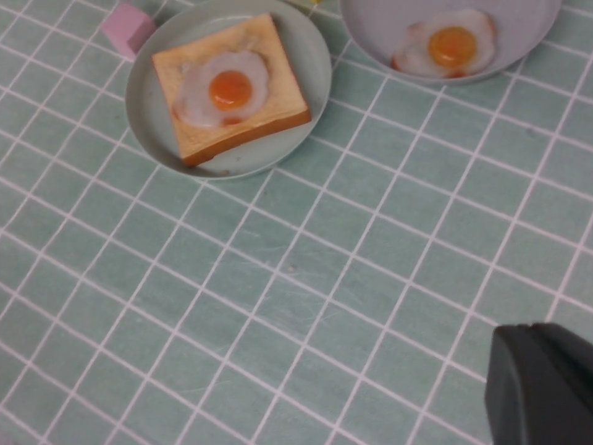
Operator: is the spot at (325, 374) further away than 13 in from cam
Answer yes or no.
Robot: Yes
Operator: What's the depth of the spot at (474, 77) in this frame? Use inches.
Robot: 18.0 in
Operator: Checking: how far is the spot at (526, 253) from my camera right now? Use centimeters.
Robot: 41.2 cm
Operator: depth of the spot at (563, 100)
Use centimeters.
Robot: 45.1 cm
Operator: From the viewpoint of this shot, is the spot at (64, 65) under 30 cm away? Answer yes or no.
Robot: No
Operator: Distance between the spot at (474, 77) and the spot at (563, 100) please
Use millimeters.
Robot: 73 mm
